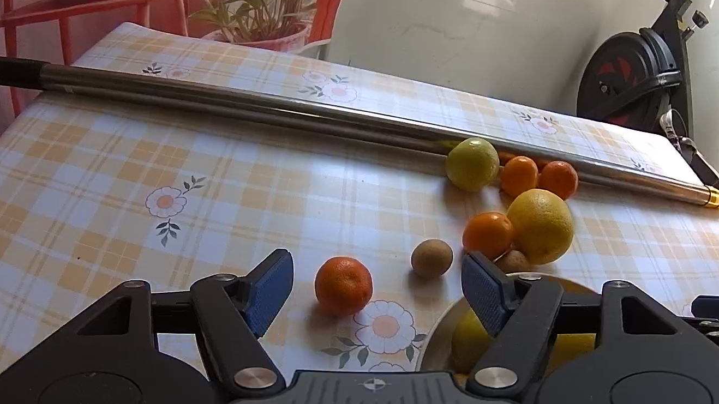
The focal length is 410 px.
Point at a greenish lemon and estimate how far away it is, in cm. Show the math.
Location: (472, 164)
Edges: (448, 180), (495, 150)
Size in pixels = √((495 − 448)² + (180 − 150)²) = 56 px
Physical size ≈ 4.9 cm
Depth = focal length × physical size ÷ size in pixels = 410 × 4.9 ÷ 56 = 35.9 cm
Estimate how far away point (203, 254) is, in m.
0.25
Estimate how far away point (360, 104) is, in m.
0.44
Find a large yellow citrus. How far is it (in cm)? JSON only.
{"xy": [541, 225], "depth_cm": 28.6}
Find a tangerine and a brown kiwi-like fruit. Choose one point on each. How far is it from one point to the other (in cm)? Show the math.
Tangerine: pixel (343, 285), depth ≈ 22.8 cm
Brown kiwi-like fruit: pixel (431, 258), depth ≈ 27.1 cm
Difference across the image ≈ 5.6 cm
Depth difference = 27.1 − 22.8 = 4.3 cm
Total distance = √(difference across the image² + depth difference²) = √(5.6² + 4.3²) = 7.1 cm
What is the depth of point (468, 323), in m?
0.21
